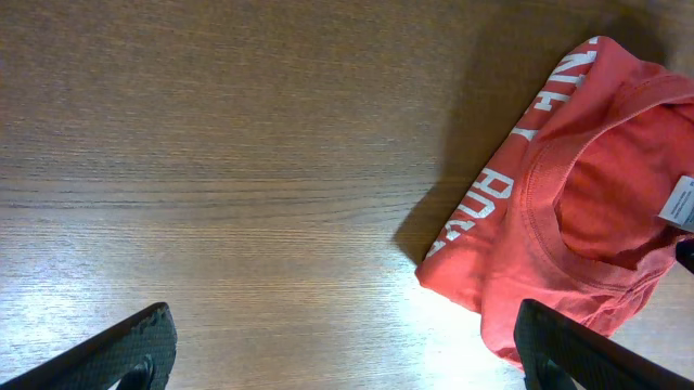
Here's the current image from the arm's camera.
For the log: distance between the spot at pixel [664, 44] and the spot at pixel [451, 137]? (Unit: mm)
Answer: About 185 millimetres
Which one is closer up, the spot at pixel [518, 127] or the spot at pixel [52, 366]?
Answer: The spot at pixel [52, 366]
Camera distance of the spot at pixel [188, 355]? (Unit: mm)
Answer: About 297 millimetres
Say how far the spot at pixel [188, 355] is from the spot at pixel [397, 343]. (Unit: mm)
Answer: About 188 millimetres
What's the spatial distance between the spot at pixel [227, 129] and the spot at pixel [518, 127]? (Unit: mm)
Answer: About 211 millimetres
If you measured from the camera, how much farther would the spot at pixel [664, 44] be than the spot at pixel [227, 129]? (Unit: mm)
Answer: About 38 millimetres
